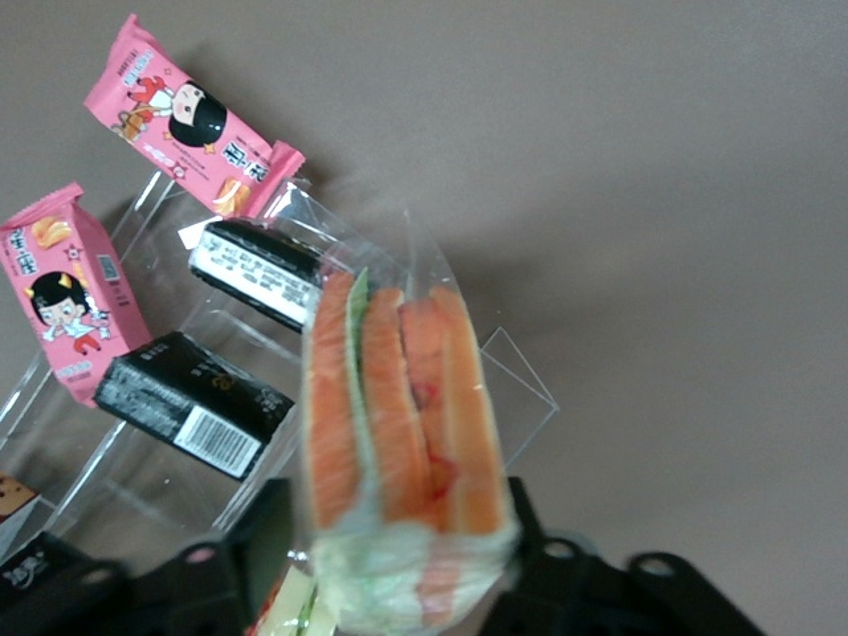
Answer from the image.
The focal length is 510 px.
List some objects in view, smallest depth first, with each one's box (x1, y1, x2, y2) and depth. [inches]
- black snack package: [189, 219, 321, 333]; 8.1 in
- black snack package: [94, 331, 294, 480]; 8.5 in
- pink snack package: [85, 15, 303, 217]; 10.4 in
- pink snack package: [0, 183, 151, 407]; 11.1 in
- clear plastic tray: [0, 172, 558, 574]; 14.8 in

